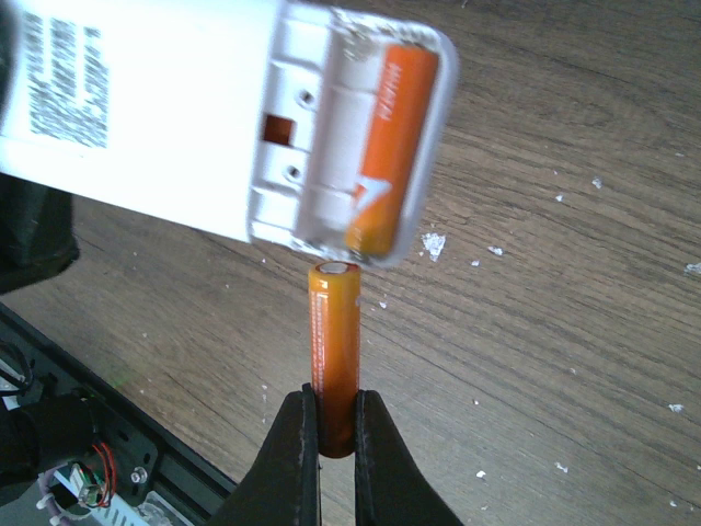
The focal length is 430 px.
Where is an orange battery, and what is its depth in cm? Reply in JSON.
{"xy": [410, 65], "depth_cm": 8.3}
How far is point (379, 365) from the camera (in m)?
0.323
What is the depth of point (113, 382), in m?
0.424
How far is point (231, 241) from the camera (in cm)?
37.4
